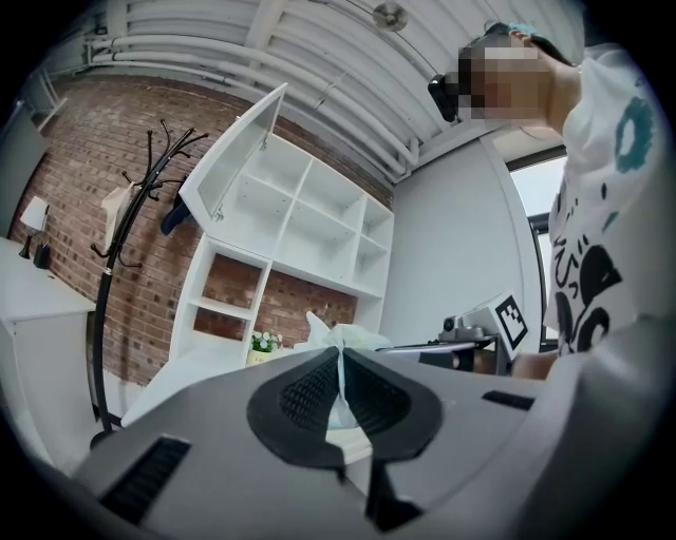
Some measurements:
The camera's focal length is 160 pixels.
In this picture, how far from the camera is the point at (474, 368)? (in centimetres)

11.8

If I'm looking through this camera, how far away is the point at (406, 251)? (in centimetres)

135.0

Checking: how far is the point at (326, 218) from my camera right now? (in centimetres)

84.6

